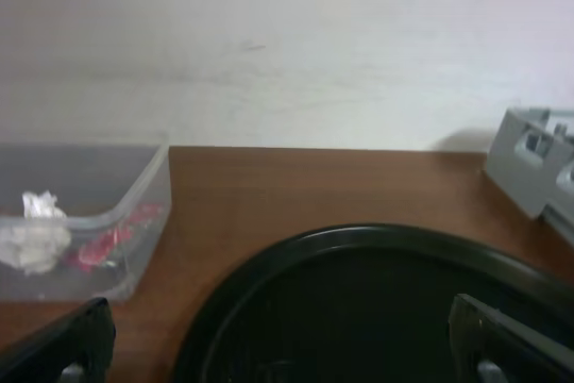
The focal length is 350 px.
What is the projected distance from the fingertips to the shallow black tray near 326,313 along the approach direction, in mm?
It's 156 millimeters.
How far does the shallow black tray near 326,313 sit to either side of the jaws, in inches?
1.5 inches to the right to line up with the shallow black tray near 326,313.
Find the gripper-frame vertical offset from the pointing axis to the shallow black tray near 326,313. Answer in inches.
The up/down offset of the shallow black tray near 326,313 from the tool axis, in the gripper frame, is 6.2 inches down.
